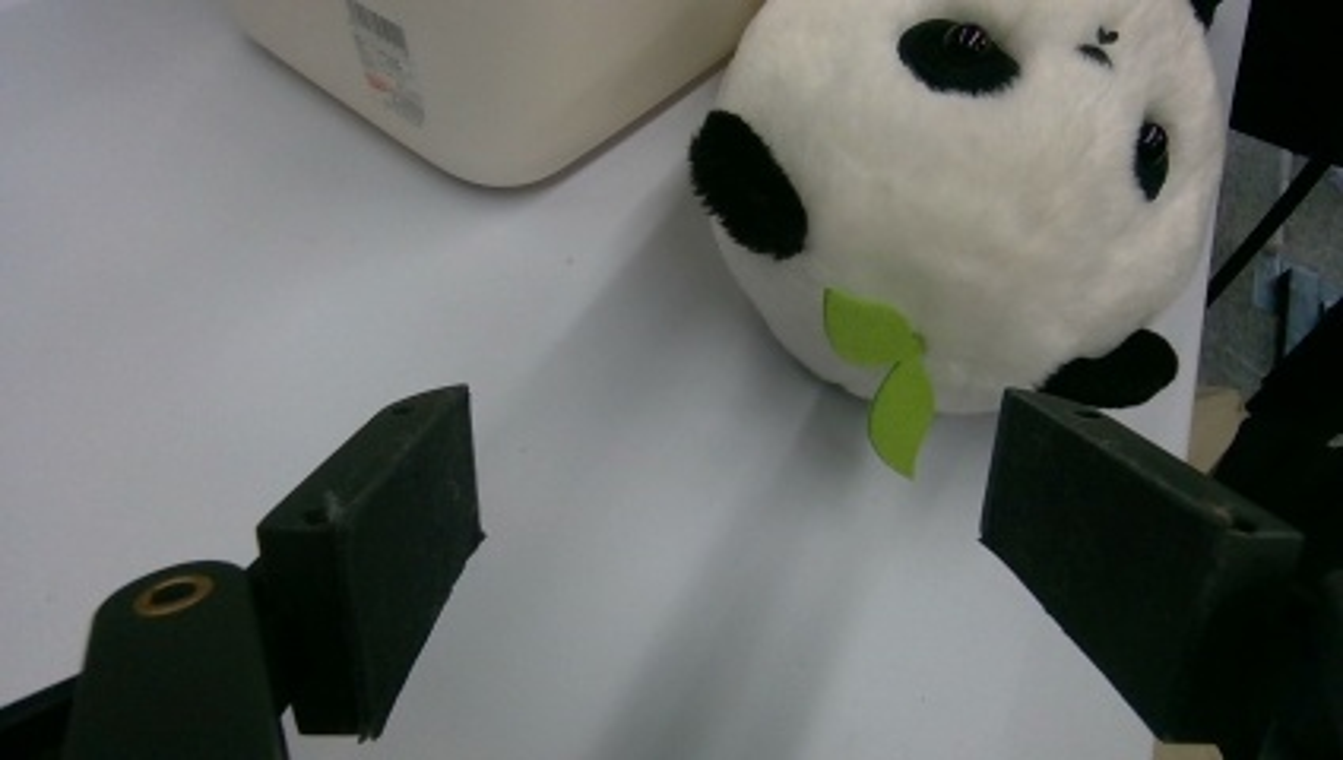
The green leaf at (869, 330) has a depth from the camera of 16.3 cm.
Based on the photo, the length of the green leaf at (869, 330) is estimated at 2.4 cm.
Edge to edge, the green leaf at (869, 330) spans 1.4 cm.
